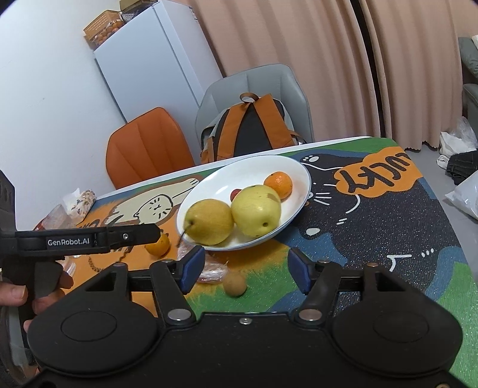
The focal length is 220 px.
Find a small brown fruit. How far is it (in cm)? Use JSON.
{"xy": [234, 284], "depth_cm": 22.9}
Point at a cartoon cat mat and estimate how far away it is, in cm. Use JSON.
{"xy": [373, 223], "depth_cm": 24.5}
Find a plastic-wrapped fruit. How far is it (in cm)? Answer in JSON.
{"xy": [212, 270], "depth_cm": 25.8}
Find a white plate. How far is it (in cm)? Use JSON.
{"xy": [296, 170], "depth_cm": 33.2}
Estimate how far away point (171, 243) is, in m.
0.357
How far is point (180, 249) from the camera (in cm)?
30.3
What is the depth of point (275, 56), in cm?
124.5
